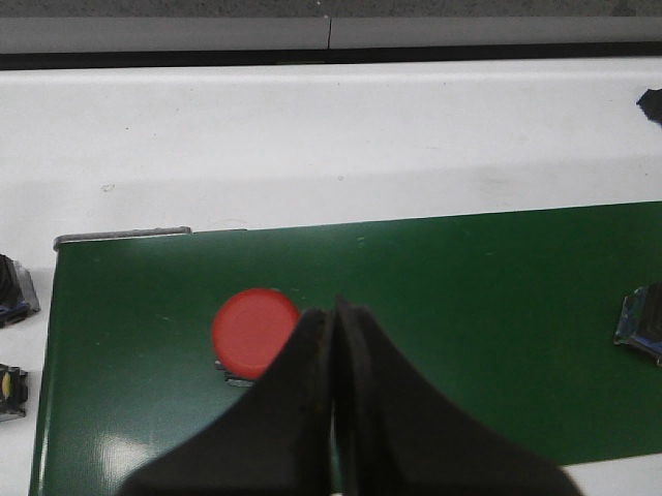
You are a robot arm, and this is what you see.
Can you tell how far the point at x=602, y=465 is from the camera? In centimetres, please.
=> roughly 33 cm
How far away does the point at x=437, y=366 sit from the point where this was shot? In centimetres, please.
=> roughly 29 cm
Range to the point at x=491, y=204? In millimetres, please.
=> roughly 405 mm
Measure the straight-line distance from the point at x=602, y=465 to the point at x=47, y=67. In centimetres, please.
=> roughly 52 cm
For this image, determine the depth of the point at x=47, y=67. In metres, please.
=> roughly 0.43 m
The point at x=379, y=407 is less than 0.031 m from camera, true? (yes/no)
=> no
